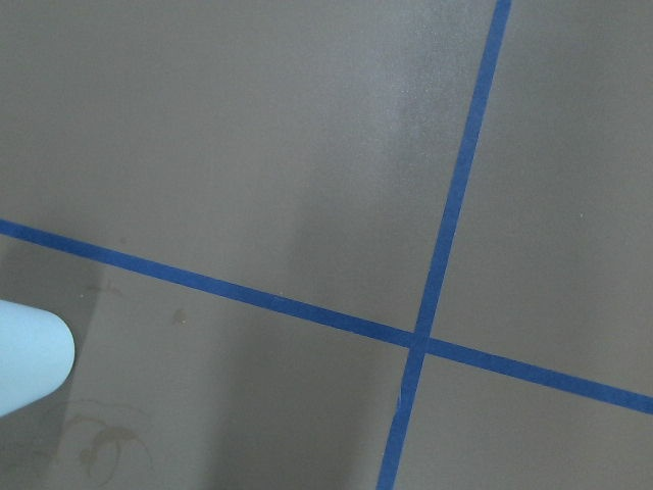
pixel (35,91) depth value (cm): 34.1
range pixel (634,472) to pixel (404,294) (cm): 16.6
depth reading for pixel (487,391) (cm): 28.5
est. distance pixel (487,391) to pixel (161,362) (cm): 20.6
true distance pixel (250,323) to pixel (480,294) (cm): 14.6
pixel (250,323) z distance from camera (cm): 30.4
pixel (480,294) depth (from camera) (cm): 29.3
